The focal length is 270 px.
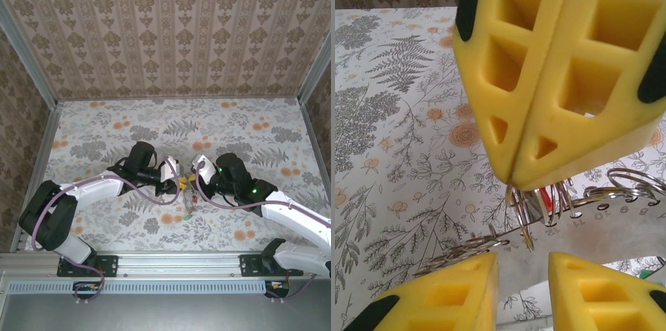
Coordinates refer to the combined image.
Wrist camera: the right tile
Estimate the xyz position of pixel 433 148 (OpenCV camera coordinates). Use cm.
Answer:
(-7.4, -1.9, 30.4)

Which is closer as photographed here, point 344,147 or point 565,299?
point 565,299

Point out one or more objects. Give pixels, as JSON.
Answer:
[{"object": "keyring", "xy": [620, 227]}]

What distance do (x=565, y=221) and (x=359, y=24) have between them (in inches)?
22.13

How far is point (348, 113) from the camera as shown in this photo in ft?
1.154

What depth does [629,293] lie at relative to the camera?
63 mm

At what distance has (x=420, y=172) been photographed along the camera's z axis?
0.285 meters

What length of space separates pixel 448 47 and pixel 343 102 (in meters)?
0.176

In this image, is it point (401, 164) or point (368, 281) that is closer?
point (368, 281)

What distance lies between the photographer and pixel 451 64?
40.5cm

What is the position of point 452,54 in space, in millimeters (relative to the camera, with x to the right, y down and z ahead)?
(-74, -174, 423)

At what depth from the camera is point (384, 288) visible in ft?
0.712

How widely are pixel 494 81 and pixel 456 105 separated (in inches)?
11.42

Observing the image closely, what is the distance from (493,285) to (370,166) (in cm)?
25.2

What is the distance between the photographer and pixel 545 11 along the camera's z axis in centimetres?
5.2

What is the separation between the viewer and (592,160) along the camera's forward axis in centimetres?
6.0

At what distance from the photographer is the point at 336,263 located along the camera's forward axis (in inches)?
9.17
